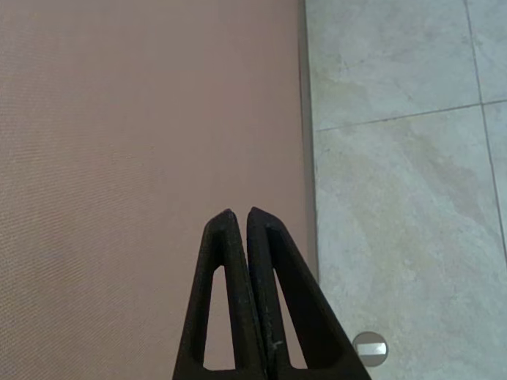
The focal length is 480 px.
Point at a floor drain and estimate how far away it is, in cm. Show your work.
Location: (371, 347)
Opposite edges: (362, 332), (380, 363)
Size in the image = √((380 − 362)² + (363 − 332)²) = 36 px
Actual size ≈ 5.8 cm
Distance = focal length × actual size / size in the image = 480 × 5.8 / 36 = 77.3 cm
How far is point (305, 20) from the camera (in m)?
1.054
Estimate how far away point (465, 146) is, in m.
0.850
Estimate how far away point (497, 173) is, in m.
0.815
